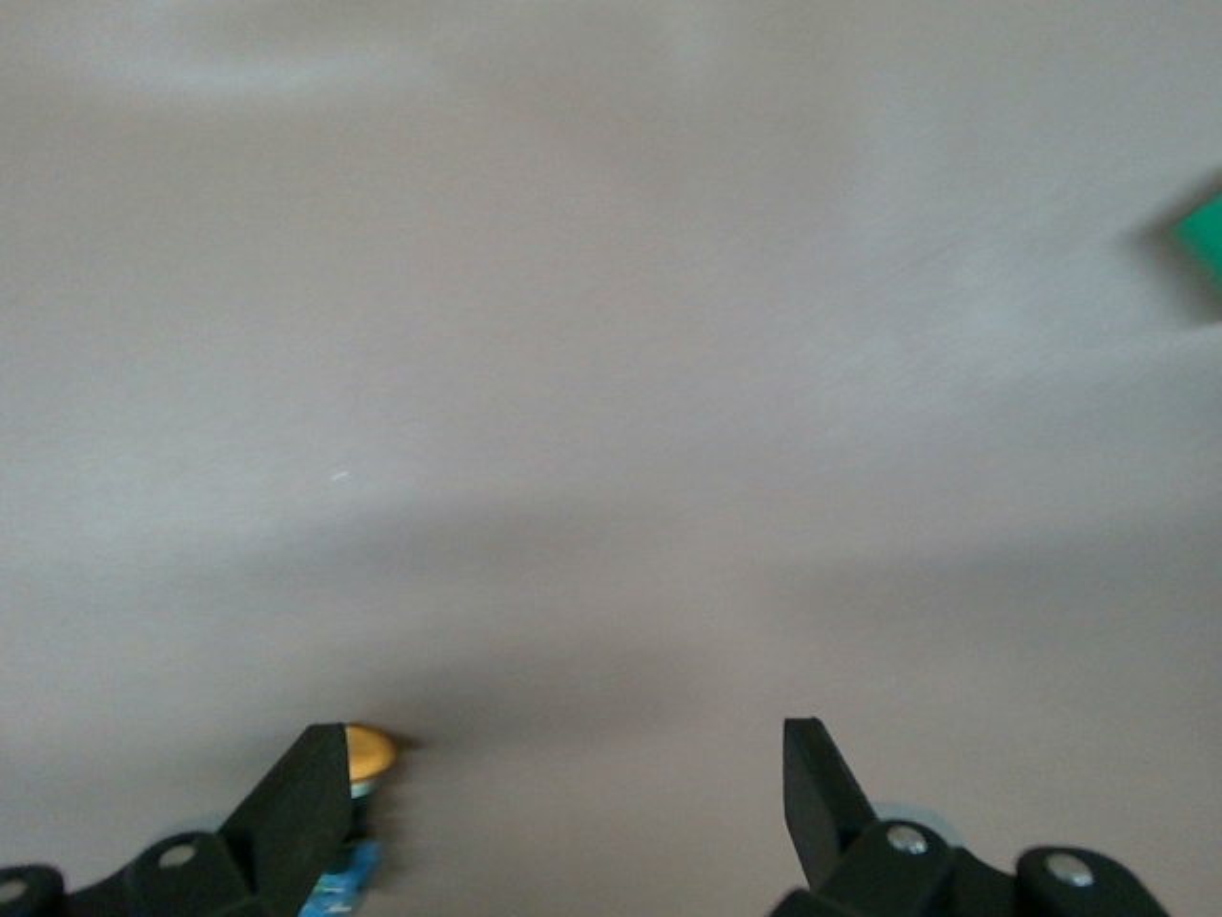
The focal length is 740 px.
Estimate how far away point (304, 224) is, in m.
0.343
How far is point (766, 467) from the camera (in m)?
0.328
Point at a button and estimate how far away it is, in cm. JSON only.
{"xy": [371, 755], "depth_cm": 33.4}
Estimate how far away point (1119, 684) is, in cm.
31.6
